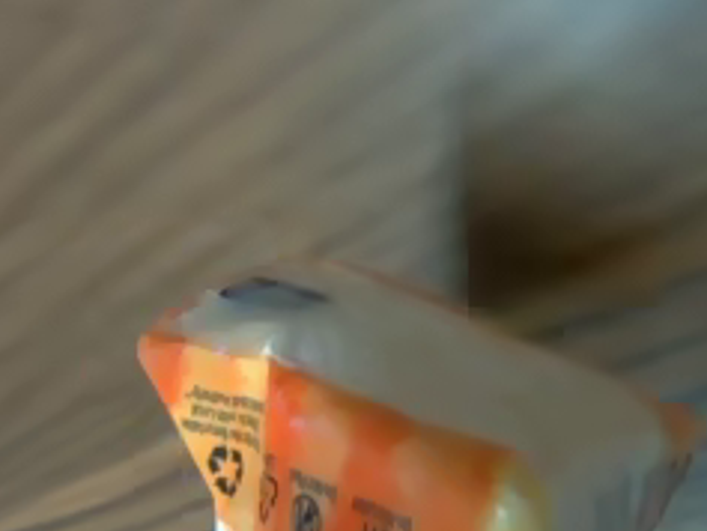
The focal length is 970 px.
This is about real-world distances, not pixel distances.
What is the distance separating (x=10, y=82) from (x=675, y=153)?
115 mm

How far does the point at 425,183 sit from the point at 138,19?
0.178 feet

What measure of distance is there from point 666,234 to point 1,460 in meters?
0.15

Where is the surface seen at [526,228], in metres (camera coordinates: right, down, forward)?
(0.027, -0.006, 0.151)

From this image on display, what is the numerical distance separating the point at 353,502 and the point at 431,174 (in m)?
0.09

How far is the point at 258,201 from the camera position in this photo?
0.17 m

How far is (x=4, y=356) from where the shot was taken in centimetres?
20.3

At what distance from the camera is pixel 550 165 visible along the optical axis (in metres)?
0.15

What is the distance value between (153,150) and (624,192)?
81 mm

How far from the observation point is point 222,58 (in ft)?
0.53

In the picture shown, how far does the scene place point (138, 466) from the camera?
200 millimetres

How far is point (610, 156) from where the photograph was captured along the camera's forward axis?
142mm

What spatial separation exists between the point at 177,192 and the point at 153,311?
0.03 meters

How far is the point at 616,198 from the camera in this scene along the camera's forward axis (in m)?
0.14

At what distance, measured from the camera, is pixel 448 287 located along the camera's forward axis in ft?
0.52

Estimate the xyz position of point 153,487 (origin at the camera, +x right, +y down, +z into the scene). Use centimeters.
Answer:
(-4.0, 4.6, 20.0)

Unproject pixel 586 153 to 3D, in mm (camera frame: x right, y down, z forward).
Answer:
(35, -17, 144)

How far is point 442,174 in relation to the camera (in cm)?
15.4
